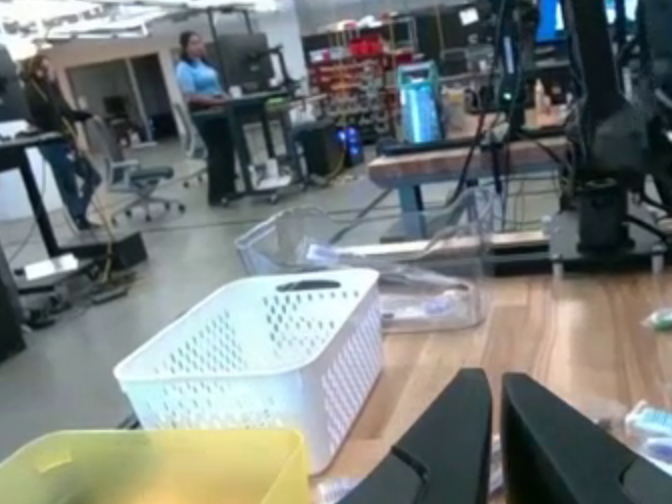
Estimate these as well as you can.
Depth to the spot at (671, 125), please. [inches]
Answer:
18.3
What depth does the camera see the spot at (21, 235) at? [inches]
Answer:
222.1
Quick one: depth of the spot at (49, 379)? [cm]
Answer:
352.1
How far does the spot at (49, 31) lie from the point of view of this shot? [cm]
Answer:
579.6
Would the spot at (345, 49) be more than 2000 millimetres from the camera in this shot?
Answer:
Yes.
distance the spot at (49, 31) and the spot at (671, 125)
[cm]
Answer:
614.1
